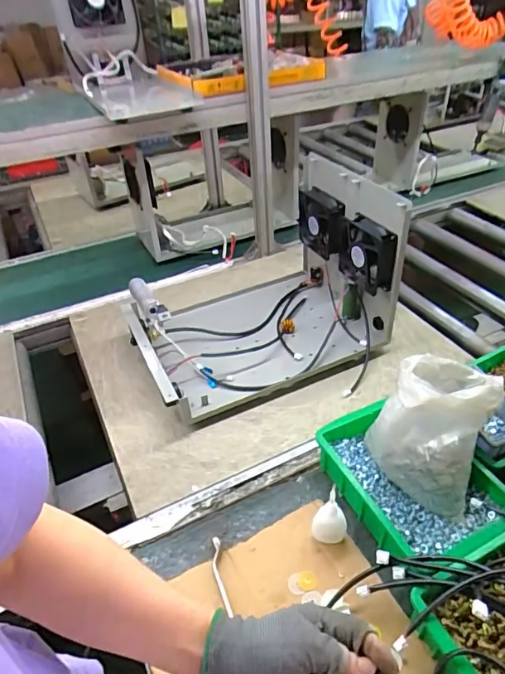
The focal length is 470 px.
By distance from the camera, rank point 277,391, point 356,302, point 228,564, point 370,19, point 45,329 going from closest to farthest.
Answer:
point 228,564, point 277,391, point 356,302, point 45,329, point 370,19

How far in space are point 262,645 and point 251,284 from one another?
2.962 feet

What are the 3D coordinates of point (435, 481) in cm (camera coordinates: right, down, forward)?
(23.8, 18.7, 59.3)

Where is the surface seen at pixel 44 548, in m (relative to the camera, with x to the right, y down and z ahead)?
(-0.164, 0.166, 0.367)

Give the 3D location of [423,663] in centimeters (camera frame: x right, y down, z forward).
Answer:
(19.4, 37.0, 51.3)

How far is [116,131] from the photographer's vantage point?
39.32 inches

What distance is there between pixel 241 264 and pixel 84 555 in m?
0.977

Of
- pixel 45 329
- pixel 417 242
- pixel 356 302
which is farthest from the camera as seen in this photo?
pixel 417 242

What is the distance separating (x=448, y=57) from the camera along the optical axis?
1223 millimetres

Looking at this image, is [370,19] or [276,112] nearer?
[276,112]

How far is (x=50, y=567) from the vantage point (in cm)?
36.4

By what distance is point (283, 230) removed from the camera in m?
1.382

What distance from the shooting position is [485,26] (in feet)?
3.844

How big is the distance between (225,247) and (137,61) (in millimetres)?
521

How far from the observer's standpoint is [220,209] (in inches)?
58.77

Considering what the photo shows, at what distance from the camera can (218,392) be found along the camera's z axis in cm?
85.9

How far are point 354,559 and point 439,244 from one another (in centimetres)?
106.8

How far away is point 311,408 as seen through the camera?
2.741 feet

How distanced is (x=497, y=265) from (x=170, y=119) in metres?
0.918

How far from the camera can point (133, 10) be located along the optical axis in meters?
1.488

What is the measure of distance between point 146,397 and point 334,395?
35.3 centimetres

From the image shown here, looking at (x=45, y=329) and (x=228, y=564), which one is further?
(x=45, y=329)

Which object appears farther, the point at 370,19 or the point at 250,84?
the point at 370,19
